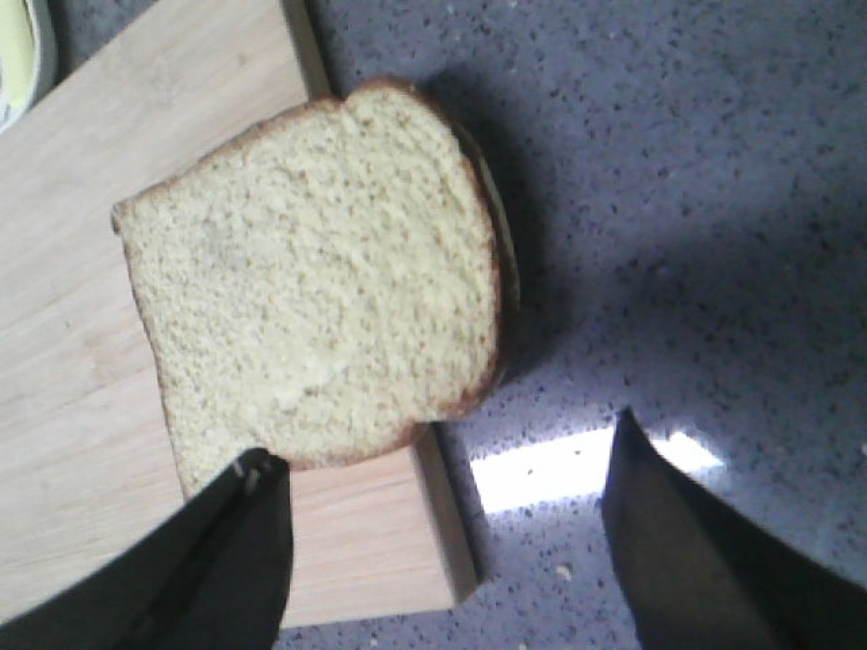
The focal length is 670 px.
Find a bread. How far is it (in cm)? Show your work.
Position in the image: (323, 270)
Endpoints: (280, 115), (370, 455)
Span in the image = √((370 - 280)² + (455 - 115)²) = 352 px
Actual span ≈ 10.9 cm
Depth = focal length · actual span / span in the image = 670 · 10.9 / 352 = 20.7 cm
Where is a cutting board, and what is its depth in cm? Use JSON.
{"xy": [194, 73], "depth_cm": 25.4}
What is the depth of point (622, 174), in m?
0.194
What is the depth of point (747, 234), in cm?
17.9
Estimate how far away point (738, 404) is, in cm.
18.1
